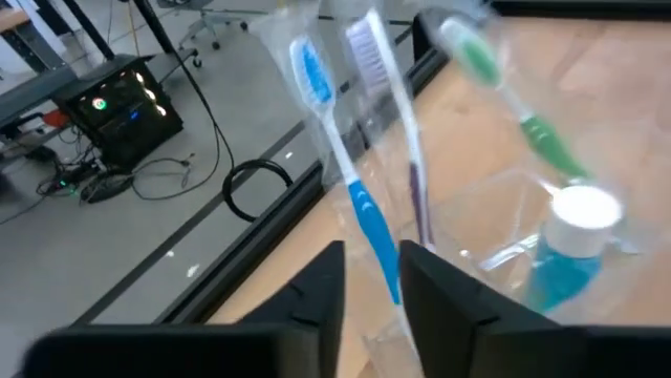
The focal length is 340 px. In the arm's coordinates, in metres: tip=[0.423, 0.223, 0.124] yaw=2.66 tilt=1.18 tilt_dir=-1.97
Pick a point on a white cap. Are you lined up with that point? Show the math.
White cap: at (585, 209)
Spot straight below the gripper: below the picture
Error right in the picture ≈ 0.081 m
Error up in the picture ≈ 0.021 m
Picture right, in the arm's axes = (cos(yaw), sin(yaw)) = (cos(2.66), sin(2.66)) = (-0.886, 0.463)
Picture up, in the arm's axes = (-sin(yaw), cos(yaw)) = (-0.463, -0.886)
Move = error right × picture right + error up × picture up = 0.081 × (-0.886, 0.463) + 0.021 × (-0.463, -0.886) = (-0.081, 0.019) m
Target = tip + move = (0.423, 0.223) + (-0.081, 0.019) = (0.342, 0.242) m
Distance to move = √((-0.081)² + 0.019²) = 0.083 m
Lined up (within 0.02 m)? 0.083 ≥ 0.02, so no
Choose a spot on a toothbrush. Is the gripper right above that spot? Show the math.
Toothbrush: at (539, 135)
Spot straight below the gripper: below the picture
Error right in the picture ≈ 0.139 m
Error up in the picture ≈ 0.166 m
Picture right, in the arm's axes = (cos(yaw), sin(yaw)) = (cos(2.66), sin(2.66)) = (-0.886, 0.463)
Picture up, in the arm's axes = (-sin(yaw), cos(yaw)) = (-0.463, -0.886)
Move = error right × picture right + error up × picture up = 0.139 × (-0.886, 0.463) + 0.166 × (-0.463, -0.886) = (-0.200, -0.083) m
Target = tip + move = (0.423, 0.223) + (-0.200, -0.083) = (0.223, 0.140) m
Distance to move = √((-0.200)² + (-0.083)²) = 0.217 m
Lined up (within 0.02 m)? 0.217 ≥ 0.02, so no
